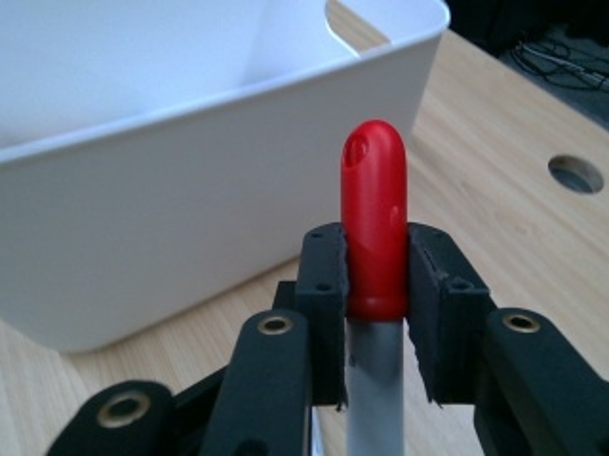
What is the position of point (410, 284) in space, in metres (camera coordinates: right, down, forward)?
(0.024, 0.013, 0.093)

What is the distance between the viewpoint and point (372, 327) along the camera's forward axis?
0.09m

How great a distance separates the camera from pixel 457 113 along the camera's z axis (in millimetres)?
394

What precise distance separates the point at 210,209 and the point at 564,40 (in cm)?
216.9

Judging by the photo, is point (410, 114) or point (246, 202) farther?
point (410, 114)

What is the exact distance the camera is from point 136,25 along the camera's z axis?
0.947 feet

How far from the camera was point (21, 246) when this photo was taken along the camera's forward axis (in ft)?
0.52

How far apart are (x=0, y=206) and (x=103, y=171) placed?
0.03 meters

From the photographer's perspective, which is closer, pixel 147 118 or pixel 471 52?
pixel 147 118

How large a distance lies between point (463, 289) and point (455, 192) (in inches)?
10.86

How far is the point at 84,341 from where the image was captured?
226mm

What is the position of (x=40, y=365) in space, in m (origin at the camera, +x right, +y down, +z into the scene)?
(-0.145, 0.076, 0.240)

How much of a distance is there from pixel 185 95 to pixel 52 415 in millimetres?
238

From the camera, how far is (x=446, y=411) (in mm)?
226

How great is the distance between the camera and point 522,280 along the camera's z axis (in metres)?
0.28

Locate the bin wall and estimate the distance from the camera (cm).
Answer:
[176, 179], 16.9 cm

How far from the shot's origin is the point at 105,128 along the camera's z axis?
0.455 feet

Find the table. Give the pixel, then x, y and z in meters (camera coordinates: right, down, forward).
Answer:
[573,173], at (0.251, -0.051, 0.363)

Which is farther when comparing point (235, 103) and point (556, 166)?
point (556, 166)
